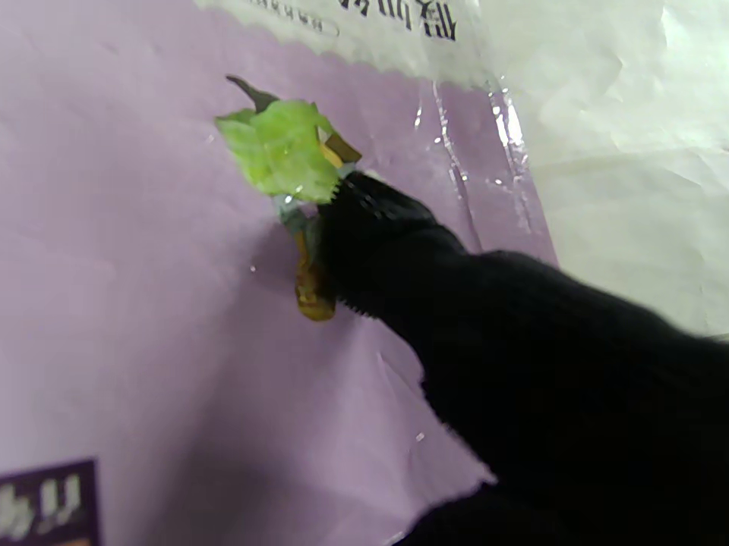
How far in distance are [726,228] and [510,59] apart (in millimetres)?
325

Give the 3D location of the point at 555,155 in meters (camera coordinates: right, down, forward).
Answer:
(0.227, -0.142, 0.522)

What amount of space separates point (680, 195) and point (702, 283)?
0.109 m

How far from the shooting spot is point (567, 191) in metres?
0.510

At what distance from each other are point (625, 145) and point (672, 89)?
0.128m

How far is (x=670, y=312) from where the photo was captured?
0.481 m

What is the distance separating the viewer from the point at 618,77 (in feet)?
1.885

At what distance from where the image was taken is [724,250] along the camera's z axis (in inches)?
20.16

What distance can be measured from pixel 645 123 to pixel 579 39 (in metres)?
0.144

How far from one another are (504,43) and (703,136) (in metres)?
0.276

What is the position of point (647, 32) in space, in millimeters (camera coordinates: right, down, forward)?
(387, -331, 608)

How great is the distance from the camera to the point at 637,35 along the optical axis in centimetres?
60.4

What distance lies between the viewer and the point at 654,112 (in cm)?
56.6

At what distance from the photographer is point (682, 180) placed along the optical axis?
53.7cm

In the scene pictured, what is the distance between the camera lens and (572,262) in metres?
0.486

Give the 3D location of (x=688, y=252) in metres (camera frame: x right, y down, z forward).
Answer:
(0.363, -0.023, 0.506)

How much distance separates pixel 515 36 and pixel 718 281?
387mm

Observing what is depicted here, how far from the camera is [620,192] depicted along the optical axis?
1.701 feet
